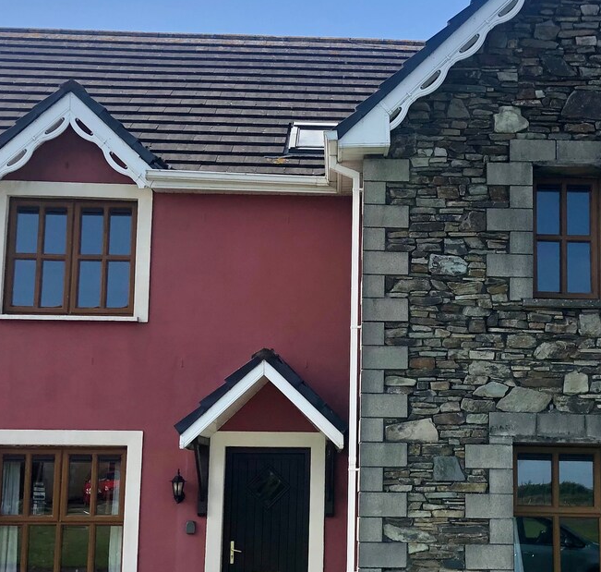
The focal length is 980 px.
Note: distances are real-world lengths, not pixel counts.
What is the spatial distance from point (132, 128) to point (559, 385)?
264 inches

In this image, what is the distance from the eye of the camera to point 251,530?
11431mm

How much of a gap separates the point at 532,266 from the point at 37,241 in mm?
5964

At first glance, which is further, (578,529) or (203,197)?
(203,197)

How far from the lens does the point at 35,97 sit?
1410 cm

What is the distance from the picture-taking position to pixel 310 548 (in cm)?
1129

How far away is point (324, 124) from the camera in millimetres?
13566

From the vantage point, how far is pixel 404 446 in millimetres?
9837

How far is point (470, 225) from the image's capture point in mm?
10307

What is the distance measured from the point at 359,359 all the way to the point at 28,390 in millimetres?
4165

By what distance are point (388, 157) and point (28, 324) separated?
4.80 metres

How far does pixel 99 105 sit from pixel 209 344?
123 inches

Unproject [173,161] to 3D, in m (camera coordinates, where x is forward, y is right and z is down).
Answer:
(12.62, -1.60, -1.56)

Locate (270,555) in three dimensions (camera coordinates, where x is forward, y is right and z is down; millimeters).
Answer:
(11377, -357, 3154)

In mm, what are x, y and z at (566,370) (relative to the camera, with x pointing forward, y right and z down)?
(9990, 2747, 865)

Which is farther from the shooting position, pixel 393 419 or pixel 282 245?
pixel 282 245

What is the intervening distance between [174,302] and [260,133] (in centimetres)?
275

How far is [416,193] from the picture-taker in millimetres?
10399

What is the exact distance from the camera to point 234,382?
1099cm

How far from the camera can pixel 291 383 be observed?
10.8m

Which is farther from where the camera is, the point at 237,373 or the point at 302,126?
the point at 302,126
